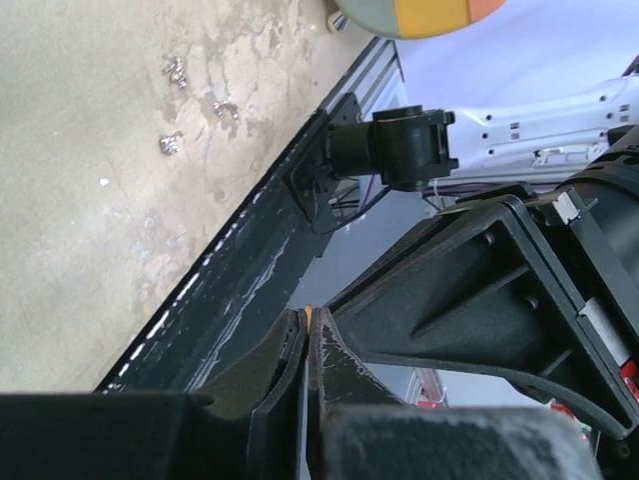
(1) How far apart are the surface at <616, 254> and the surface at <616, 259> in real space, point to point? Measure in centimetres.
Solution: Roughly 1.4 cm.
(2) How far would I have to move to get from the surface at <378, 127> to the surface at <492, 155> in a straight line? Measure in centimetres.
Solution: Roughly 12.3 cm.
(3) Is the surface at <616, 259> more than 20 cm from where the picture was taken?
Solution: No.
(4) Would you say the surface at <378, 127> lies more than 100 cm from where the camera is?
Solution: No.
(5) Distance from camera to the surface at <616, 254>: does it exceed 8.7 cm?
Solution: Yes.
(6) If I'm looking through this camera, how far away is the surface at <99, 48>? Measure in centimetres.
Solution: Roughly 28.6 cm.
(7) I'd like the distance from the camera to the surface at <24, 233>. Measure in centimetres.
Solution: Roughly 24.9 cm.
(8) Find out if the surface at <492, 155> is farther than 20 cm from the camera
Solution: Yes.
